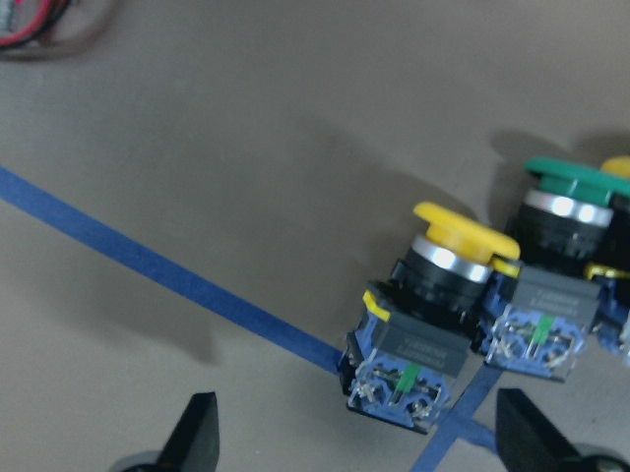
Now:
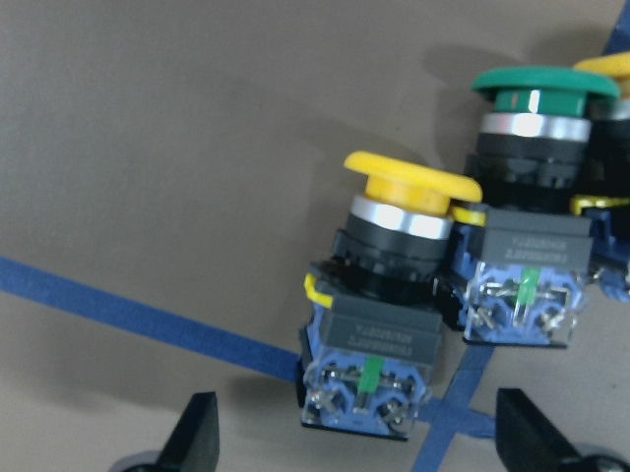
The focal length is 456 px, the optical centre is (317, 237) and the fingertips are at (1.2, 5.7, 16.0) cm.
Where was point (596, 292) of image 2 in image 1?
[593, 342]
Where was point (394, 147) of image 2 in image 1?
[452, 199]
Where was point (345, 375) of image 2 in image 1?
[387, 375]
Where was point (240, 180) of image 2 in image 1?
[324, 206]
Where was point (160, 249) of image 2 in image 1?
[249, 250]
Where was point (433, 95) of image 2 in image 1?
[491, 166]
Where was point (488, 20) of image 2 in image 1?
[543, 112]
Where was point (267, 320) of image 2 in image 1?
[323, 320]
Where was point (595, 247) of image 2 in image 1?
[600, 307]
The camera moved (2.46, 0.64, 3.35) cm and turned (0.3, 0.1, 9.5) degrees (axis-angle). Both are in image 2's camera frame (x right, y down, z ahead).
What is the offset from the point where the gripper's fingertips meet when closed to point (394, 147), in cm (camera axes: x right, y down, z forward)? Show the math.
Same point in image 1: (452, 199)
Lens distortion: small
With the camera's turn undone = (452, 199) rotated by (-0.3, -0.1, -9.5) degrees = (443, 180)
Parallax in x = 443 − 394 = 49 px
Pixels from centre = 443 − 317 = 126 px
Depth = (focal length × move right − pixels from centre × move ahead) / parallax = (456 × 2.46 − 126 × 3.35) / 49 = (1121.76 − 422.1) / 49 = 699.66 / 49 = 14.3 cm
Right of the camera = (x − centre x) × depth / focal length = (394 − 317) × 14.3 / 456 = 2.4 cm
Down from the camera = (y − centre y) × depth / focal length = (147 − 237) × 14.3 / 456 = -2.8 cm
From the fingertips = (right, down, depth) − fingertips = (2.4, -2.8, 14.3) − (1.2, 5.7, 16.0) = (1.2, -8.5, -1.7) cm
Between the fingers? no
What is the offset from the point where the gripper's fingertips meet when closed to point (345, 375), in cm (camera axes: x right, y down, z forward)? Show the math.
Same point in image 1: (387, 375)
Lens distortion: small
With the camera's turn undone = (387, 375) rotated by (-0.3, -0.1, -9.5) degrees = (408, 364)
Parallax in x = 408 − 345 = 63 px
Pixels from centre = 408 − 317 = 91 px
Depth = (focal length × move right − pixels from centre × move ahead) / parallax = (456 × 2.46 − 91 × 3.35) / 63 = (1121.76 − 304.85) / 63 = 816.91 / 63 = 13.0 cm
Right of the camera = (x − centre x) × depth / focal length = (345 − 317) × 13.0 / 456 = 0.8 cm
Down from the camera = (y − centre y) × depth / focal length = (375 − 237) × 13.0 / 456 = 3.9 cm
From the fingertips = (right, down, depth) − fingertips = (0.8, 3.9, 13.0) − (1.2, 5.7, 16.0) = (-0.4, -1.8, -3.0) cm
Between the fingers? no
